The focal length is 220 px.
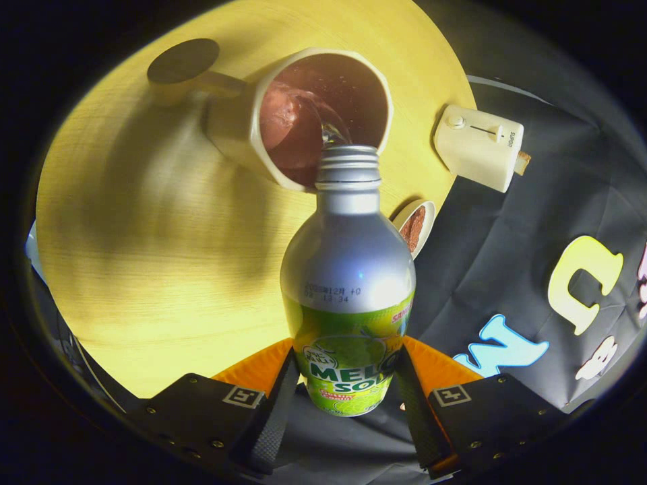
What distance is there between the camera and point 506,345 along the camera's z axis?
0.44 m

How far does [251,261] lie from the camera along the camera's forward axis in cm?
26.0

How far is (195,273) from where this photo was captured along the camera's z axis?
0.22 metres

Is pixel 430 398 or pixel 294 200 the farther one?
pixel 294 200

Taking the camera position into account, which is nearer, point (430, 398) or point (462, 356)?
point (430, 398)

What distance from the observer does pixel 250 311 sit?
301 millimetres

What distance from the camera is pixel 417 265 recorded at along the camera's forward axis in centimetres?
67.2

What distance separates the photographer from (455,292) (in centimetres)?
58.6

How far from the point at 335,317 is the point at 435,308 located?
26.72 inches

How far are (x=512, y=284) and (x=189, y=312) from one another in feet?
2.54

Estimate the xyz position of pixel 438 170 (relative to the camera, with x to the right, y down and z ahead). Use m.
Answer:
(0.270, -0.205, 0.453)

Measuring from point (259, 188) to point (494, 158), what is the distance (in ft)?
1.35

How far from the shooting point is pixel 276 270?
11.55 inches

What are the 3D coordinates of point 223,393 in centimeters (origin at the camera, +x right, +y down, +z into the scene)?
(-4.5, 7.1, 6.4)

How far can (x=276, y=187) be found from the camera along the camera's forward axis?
230 mm

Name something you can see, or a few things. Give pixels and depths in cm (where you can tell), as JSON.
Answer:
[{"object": "round coaster", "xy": [183, 60]}, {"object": "yellow table", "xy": [133, 256]}, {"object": "cup", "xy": [307, 120]}, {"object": "bottle", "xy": [348, 269], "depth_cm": 7.9}]

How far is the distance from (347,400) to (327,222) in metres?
0.12

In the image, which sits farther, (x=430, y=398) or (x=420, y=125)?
(x=420, y=125)
